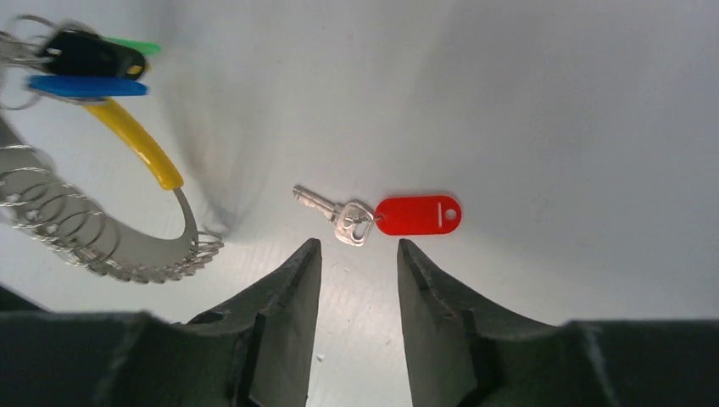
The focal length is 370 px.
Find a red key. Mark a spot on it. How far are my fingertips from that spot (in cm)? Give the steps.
Where the fingertips would meet: pixel (358, 245), depth ≈ 14.9 cm
Red key: pixel (408, 215), depth ≈ 20.7 cm
Ahead = object depth - fingertip depth = 20.7 - 14.9 = 5.8 cm
Right of the fingertips ≈ 2.8 cm
Down from the fingertips ≈ -1.0 cm
Total distance = √(ahead² + right² + down²) = √(5.8² + 2.8² + (-1.0)²) = 6.5 cm
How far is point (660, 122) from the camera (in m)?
0.180
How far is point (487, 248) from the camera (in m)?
0.203
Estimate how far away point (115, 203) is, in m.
0.248
